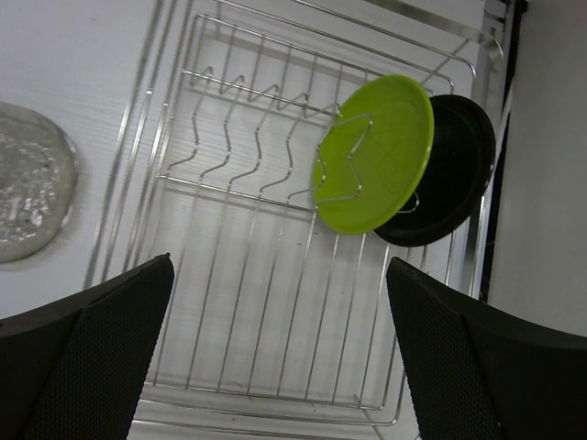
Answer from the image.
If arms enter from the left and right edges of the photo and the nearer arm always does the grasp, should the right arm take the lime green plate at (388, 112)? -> yes
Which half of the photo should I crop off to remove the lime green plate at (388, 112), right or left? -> right
